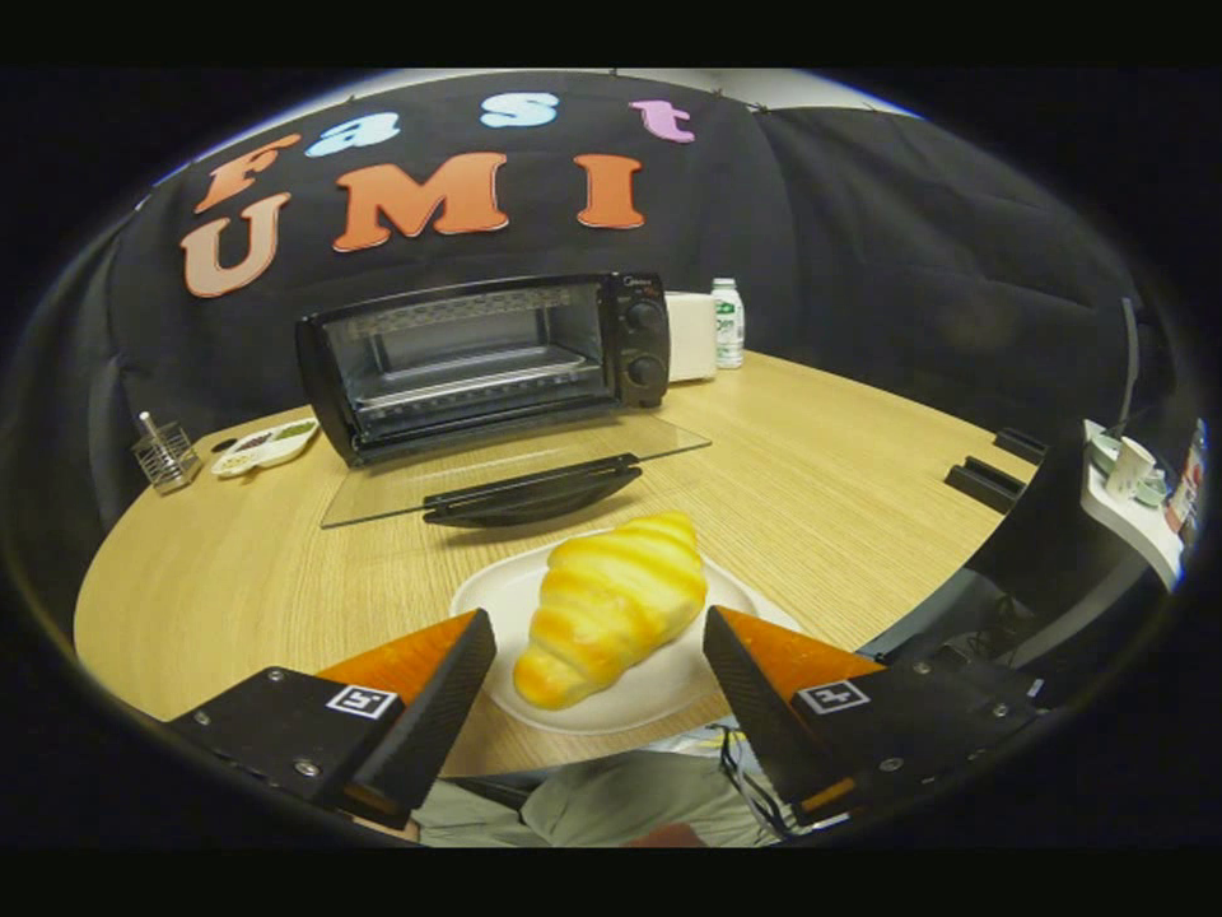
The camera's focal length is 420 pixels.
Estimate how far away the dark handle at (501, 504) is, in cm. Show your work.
Real span: about 14.2 cm
Edge pixels: (425, 521), (639, 474)
Span in the image = sqrt((639 - 425)^2 + (521 - 474)^2) = 219 px
Distance from the camera = focal length * real span / span in the image = 420 * 14.2 / 219 = 27.2 cm
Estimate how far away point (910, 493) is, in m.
0.292
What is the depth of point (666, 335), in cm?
39.9
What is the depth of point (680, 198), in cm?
77.4
